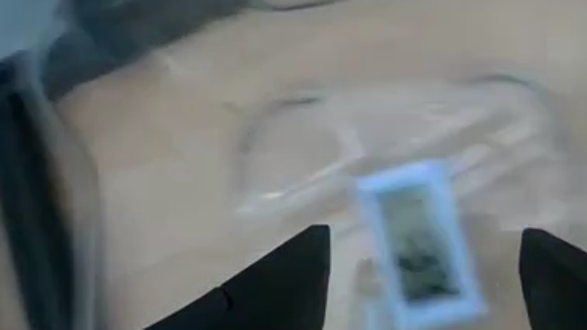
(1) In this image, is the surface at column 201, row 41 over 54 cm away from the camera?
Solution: no
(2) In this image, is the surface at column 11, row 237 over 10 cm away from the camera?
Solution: yes
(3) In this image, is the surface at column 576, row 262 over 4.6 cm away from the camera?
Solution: yes
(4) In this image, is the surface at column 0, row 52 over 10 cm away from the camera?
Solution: yes
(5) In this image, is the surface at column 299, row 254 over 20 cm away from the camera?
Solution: no
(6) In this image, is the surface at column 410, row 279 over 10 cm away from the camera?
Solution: yes
